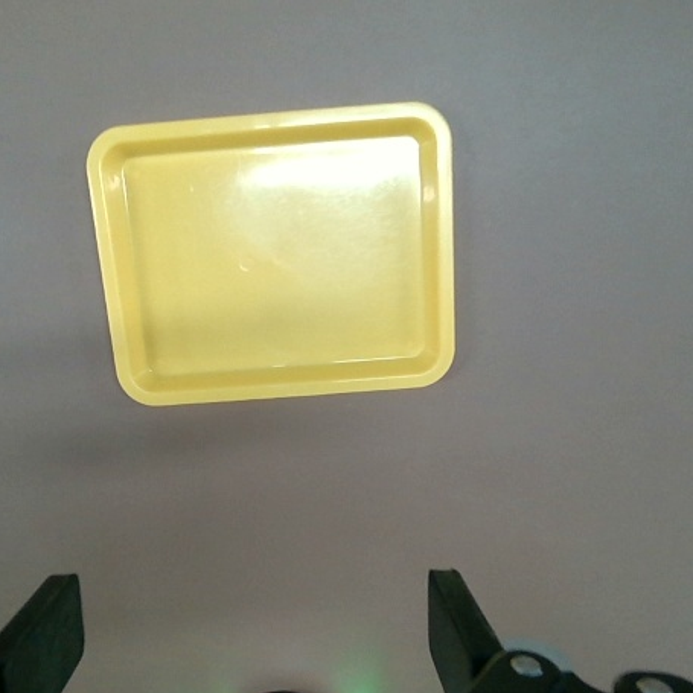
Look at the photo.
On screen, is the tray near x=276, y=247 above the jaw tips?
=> Yes.
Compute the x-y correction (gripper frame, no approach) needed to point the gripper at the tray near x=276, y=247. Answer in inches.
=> Left by 0.1 in, up by 5.1 in.
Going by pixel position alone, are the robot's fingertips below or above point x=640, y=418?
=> Below.
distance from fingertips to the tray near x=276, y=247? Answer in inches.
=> Approximately 17.6 in.
